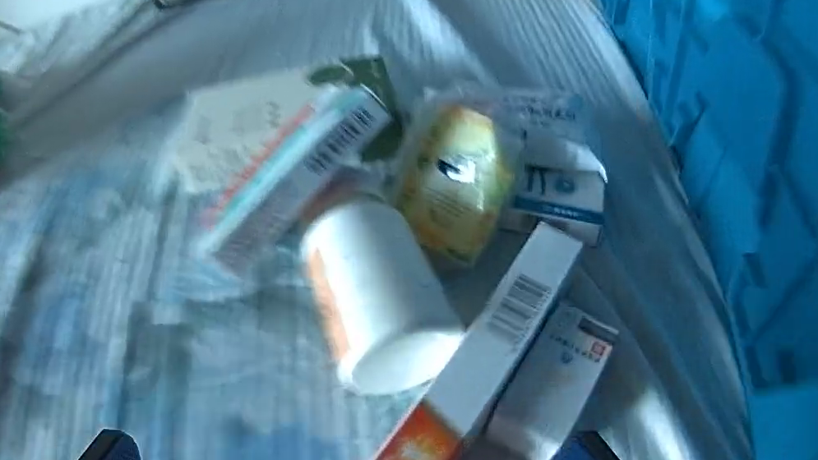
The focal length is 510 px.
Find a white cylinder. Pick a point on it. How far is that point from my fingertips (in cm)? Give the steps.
Where the fingertips would meet: pixel (354, 426), depth ≈ 12.9 cm
White cylinder: pixel (394, 332), depth ≈ 18.2 cm
Ahead = object depth - fingertip depth = 18.2 - 12.9 = 5.3 cm
Right of the fingertips ≈ 1.5 cm
Down from the fingertips ≈ -2.0 cm
Distance = √(ahead² + right² + down²) = √(5.3² + 1.5² + (-2.0)²) = 5.9 cm
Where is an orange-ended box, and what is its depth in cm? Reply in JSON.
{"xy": [417, 457], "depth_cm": 16.4}
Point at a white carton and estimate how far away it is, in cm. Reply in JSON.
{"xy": [549, 391], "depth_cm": 17.8}
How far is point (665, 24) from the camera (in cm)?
19.8
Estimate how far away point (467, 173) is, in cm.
23.3
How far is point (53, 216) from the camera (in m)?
0.33
